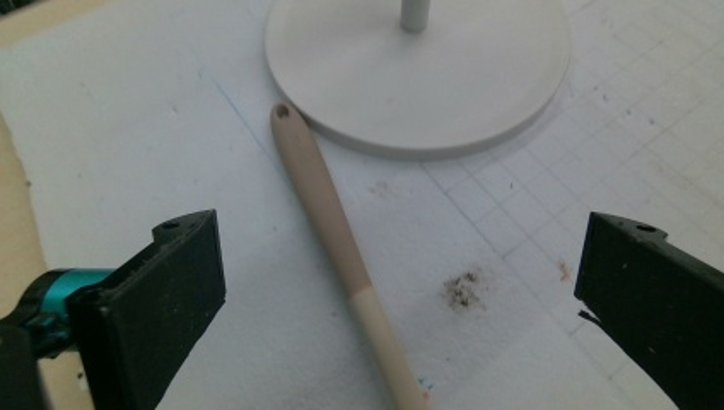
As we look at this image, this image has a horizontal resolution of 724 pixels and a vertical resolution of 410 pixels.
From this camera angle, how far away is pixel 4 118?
0.251 metres

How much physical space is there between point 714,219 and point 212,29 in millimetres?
345

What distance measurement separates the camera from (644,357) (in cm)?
6.8

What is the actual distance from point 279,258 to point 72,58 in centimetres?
22.8

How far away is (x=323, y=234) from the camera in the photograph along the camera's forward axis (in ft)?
0.658

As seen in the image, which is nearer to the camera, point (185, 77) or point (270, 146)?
point (270, 146)

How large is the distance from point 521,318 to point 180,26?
30.7 centimetres

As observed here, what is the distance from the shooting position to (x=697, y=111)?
0.230 metres

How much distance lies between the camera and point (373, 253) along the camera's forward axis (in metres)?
0.201

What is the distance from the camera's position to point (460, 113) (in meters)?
0.222

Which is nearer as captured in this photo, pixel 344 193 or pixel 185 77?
pixel 344 193

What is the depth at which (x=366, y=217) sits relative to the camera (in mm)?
210

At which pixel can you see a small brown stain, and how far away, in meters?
[463, 287], 0.191 meters

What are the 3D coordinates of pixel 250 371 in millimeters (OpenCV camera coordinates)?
(-54, 81, 179)

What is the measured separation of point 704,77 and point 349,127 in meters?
0.235

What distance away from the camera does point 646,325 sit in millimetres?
68

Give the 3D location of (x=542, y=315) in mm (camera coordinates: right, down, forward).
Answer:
(90, 55, 184)

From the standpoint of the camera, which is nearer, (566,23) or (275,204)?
(275,204)
